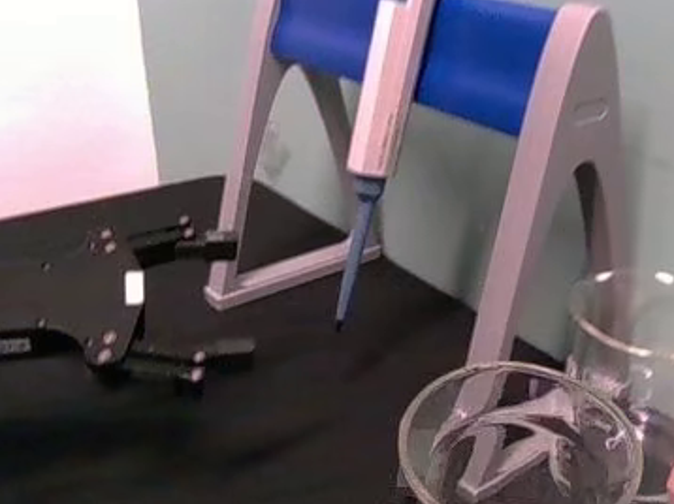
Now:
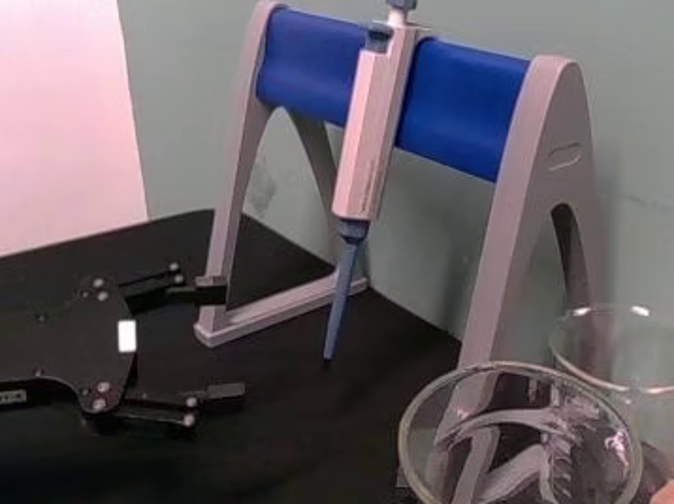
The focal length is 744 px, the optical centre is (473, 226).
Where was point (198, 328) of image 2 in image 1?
[208, 290]
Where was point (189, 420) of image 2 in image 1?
[196, 375]
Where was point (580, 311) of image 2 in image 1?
[602, 276]
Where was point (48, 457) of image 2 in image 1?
[53, 415]
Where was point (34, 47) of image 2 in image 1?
[47, 9]
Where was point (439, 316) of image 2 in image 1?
[454, 286]
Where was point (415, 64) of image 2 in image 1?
[435, 16]
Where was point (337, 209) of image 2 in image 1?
[353, 165]
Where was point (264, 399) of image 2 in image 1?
[274, 363]
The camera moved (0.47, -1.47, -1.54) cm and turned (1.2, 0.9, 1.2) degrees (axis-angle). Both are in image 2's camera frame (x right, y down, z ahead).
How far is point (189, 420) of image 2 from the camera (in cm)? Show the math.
Same point in image 1: (196, 375)
Lens distortion: small
With the camera's turn undone = (196, 375) rotated by (-1.2, -0.9, -1.2) degrees = (185, 398)
Shift in y = 398 - 420 = -22 px
Pixels from centre = 398 - 226 = 172 px
Depth = (focal length × move down - pixels from centre × move ahead) / shift = (744 × (-1.47) - 172 × (-1.54)) / (-22) = (-1093.68 - (-264.88)) / (-22) = -828.8 / (-22) = 37.7 cm
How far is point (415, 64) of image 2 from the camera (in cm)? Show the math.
Same point in image 1: (435, 16)
Lens distortion: small
With the camera's turn undone = (435, 16) rotated by (-1.2, -0.9, -1.2) degrees = (419, 33)
Shift in y = 33 - 64 = -31 px
Pixels from centre = 33 - 226 = -193 px
Depth = (focal length × move down - pixels from centre × move ahead) / shift = (744 × (-1.47) - (-193) × (-1.54)) / (-31) = (-1093.68 - 297.22) / (-31) = -1390.9 / (-31) = 44.9 cm
